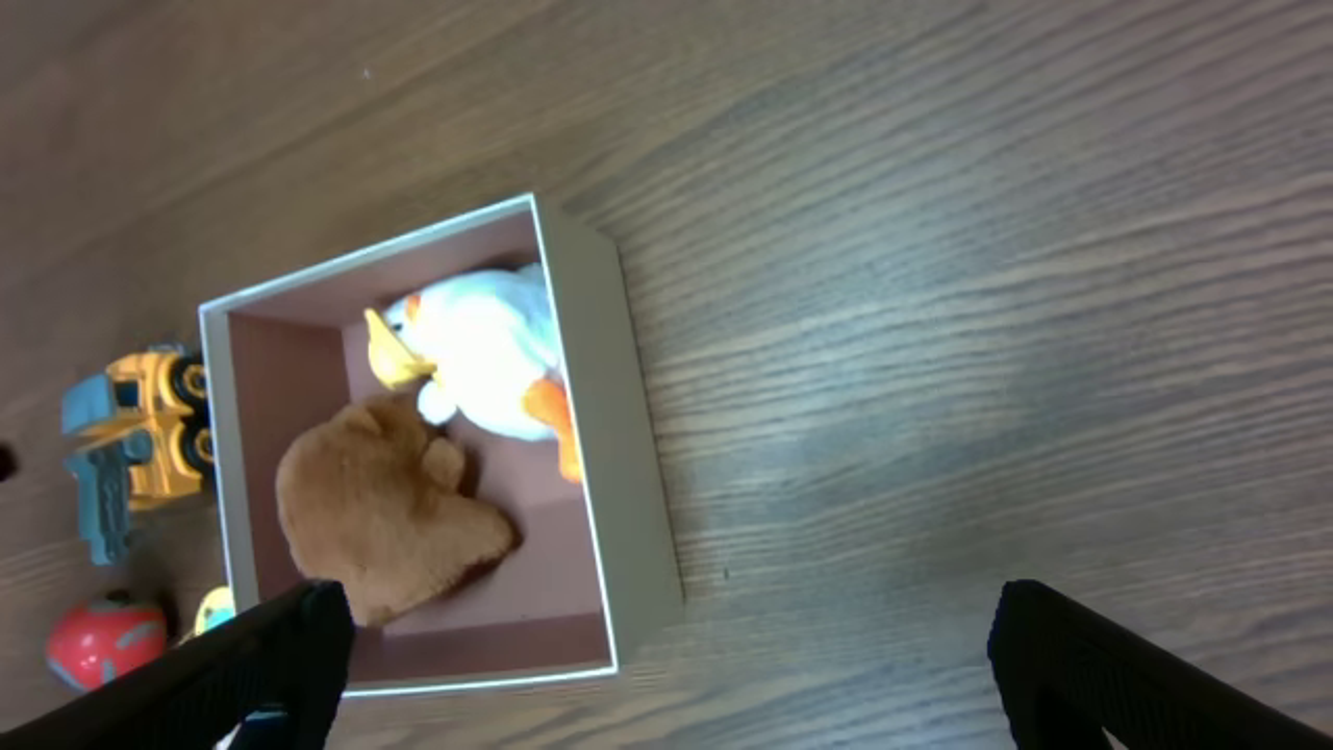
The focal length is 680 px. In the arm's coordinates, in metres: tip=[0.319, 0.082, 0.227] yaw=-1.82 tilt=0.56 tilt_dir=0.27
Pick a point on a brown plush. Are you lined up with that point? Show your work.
Brown plush: at (390, 534)
Spot straight below the gripper: (810, 469)
Error right in the image ≈ -0.184 m
Error up in the image ≈ -0.030 m
Image right, in the arm's axes = (cos(yaw), sin(yaw)) = (cos(-1.82), sin(-1.82)) = (-0.247, -0.969)
Image up, in the arm's axes = (-sin(yaw), cos(yaw)) = (0.969, -0.247)
Move = error right · image right + error up · image up = -0.184 · (-0.247, -0.969) + (-0.030) · (0.969, -0.247) = (0.016, 0.186) m
Target = tip + move = (0.319, 0.082) + (0.016, 0.186) = (0.335, 0.268) m
Length of the move = √(0.016² + 0.186²) = 0.187 m
Lined up (within 0.02 m)? 0.187 ≥ 0.02, so no
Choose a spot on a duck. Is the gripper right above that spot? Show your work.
Duck: at (465, 334)
Spot straight below the gripper: (810, 469)
Error right in the image ≈ -0.142 m
Error up in the image ≈ 0.061 m
Image right, in the arm's axes = (cos(yaw), sin(yaw)) = (cos(-1.82), sin(-1.82)) = (-0.247, -0.969)
Image up, in the arm's axes = (-sin(yaw), cos(yaw)) = (0.969, -0.247)
Move = error right · image right + error up · image up = -0.142 · (-0.247, -0.969) + 0.061 · (0.969, -0.247) = (0.094, 0.123) m
Target = tip + move = (0.319, 0.082) + (0.094, 0.123) = (0.413, 0.205) m
Length of the move = √(0.094² + 0.123²) = 0.155 m
Lined up (within 0.02 m)? 0.155 ≥ 0.02, so no
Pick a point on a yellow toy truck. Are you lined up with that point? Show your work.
Yellow toy truck: at (136, 409)
Spot straight below the gripper: (810, 469)
Error right in the image ≈ -0.386 m
Error up in the image ≈ 0.026 m
Image right, in the arm's axes = (cos(yaw), sin(yaw)) = (cos(-1.82), sin(-1.82)) = (-0.247, -0.969)
Image up, in the arm's axes = (-sin(yaw), cos(yaw)) = (0.969, -0.247)
Move = error right · image right + error up · image up = -0.386 · (-0.247, -0.969) + 0.026 · (0.969, -0.247) = (0.121, 0.368) m
Target = tip + move = (0.319, 0.082) + (0.121, 0.368) = (0.440, 0.450) m
Length of the move = √(0.121² + 0.368²) = 0.387 m
Lined up (within 0.02 m)? 0.387 ≥ 0.02, so no
